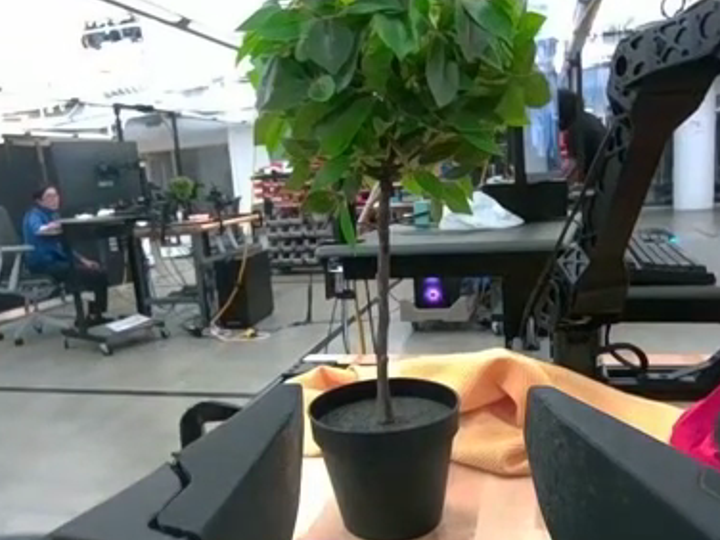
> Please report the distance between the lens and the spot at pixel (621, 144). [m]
Close to 0.594 m.
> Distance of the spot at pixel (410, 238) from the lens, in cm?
I'd estimate 134.7 cm.
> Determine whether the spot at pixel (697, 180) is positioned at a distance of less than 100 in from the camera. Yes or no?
no
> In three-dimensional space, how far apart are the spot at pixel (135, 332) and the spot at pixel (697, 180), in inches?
My estimate is 163.9 in.
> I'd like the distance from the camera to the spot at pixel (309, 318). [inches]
Roughly 172.9 in from the viewpoint.
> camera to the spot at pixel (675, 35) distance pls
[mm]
That's 506 mm.
